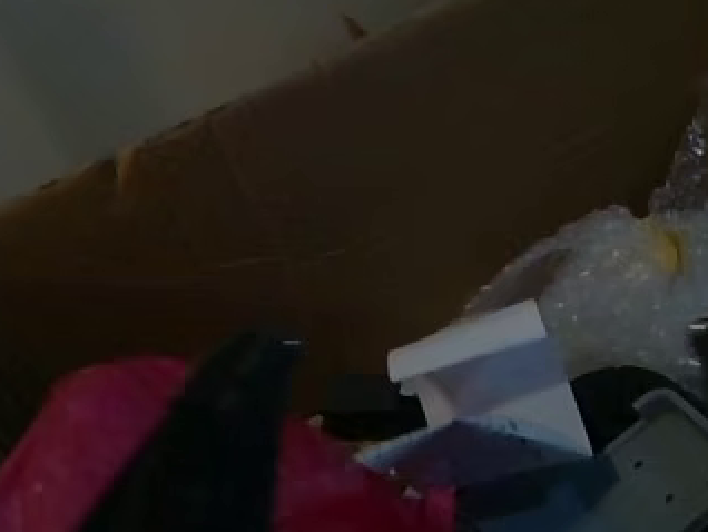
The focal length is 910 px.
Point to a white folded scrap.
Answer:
[486,379]

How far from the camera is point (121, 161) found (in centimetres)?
28.5

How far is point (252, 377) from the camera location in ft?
0.31

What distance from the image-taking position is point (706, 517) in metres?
0.24

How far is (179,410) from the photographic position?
0.09 metres

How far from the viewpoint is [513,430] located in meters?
0.26

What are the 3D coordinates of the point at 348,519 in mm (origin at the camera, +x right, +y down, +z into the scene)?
(-1, 57, 207)

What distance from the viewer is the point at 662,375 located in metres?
0.28

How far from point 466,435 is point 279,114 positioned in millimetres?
120

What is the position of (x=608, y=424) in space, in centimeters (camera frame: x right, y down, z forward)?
(7.9, 4.8, 27.5)

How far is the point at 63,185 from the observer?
11.12 inches

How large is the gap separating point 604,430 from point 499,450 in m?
0.04

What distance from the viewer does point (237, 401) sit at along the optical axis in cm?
9.0
